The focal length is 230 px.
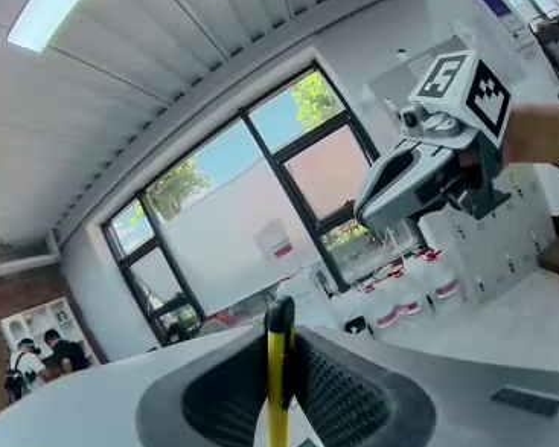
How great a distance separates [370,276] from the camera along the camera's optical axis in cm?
261.1

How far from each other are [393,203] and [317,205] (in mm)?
2559

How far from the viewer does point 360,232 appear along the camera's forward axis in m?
2.62

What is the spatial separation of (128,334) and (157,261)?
1344 mm

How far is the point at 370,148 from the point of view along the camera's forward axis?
2474mm

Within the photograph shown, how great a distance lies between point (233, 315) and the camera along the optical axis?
124.45 inches

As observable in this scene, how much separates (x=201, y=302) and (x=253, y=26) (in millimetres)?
3581

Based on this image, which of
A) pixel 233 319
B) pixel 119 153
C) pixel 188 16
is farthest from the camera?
pixel 233 319

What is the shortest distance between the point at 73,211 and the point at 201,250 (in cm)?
230.2

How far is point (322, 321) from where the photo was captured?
2.07 meters

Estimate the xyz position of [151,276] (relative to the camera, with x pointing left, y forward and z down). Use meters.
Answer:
(2.044, 3.360, 0.867)

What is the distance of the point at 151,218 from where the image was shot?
316.9 centimetres

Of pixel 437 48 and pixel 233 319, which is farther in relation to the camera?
pixel 233 319

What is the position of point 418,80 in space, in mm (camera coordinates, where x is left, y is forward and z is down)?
(-1156, 1532, -1187)

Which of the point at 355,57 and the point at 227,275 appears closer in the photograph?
the point at 355,57

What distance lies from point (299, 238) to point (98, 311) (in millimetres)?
3649

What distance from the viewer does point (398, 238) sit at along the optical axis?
2551mm

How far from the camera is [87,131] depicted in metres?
1.94

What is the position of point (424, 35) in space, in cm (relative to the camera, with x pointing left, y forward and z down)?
(-167.6, 190.1, -215.6)

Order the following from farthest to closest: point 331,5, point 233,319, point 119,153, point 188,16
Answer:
point 233,319
point 119,153
point 331,5
point 188,16

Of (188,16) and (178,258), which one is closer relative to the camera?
(188,16)

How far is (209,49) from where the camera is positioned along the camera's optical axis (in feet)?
6.35

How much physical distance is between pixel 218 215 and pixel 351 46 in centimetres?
263.3
